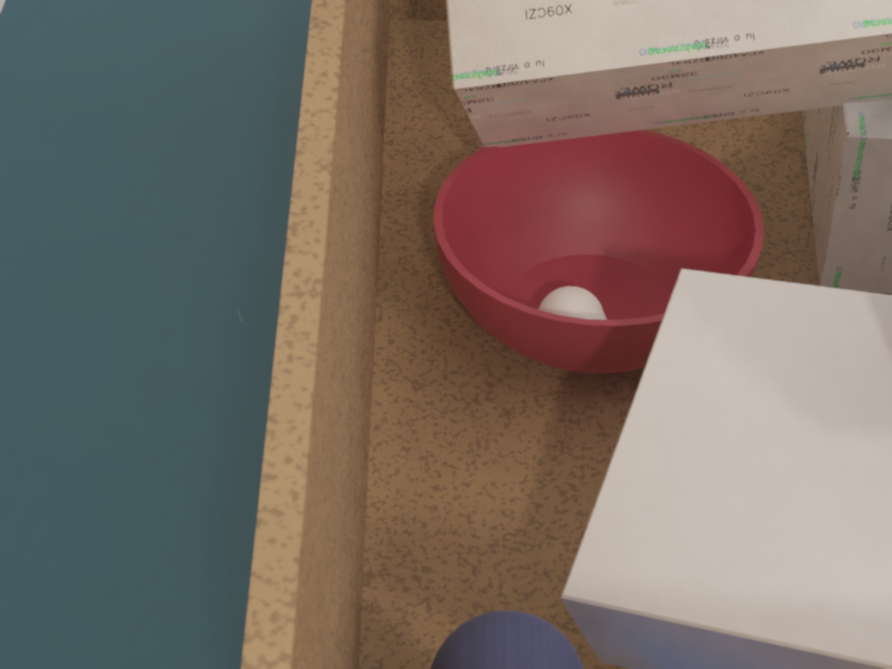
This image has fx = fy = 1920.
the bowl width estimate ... 11 cm
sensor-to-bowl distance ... 74 cm
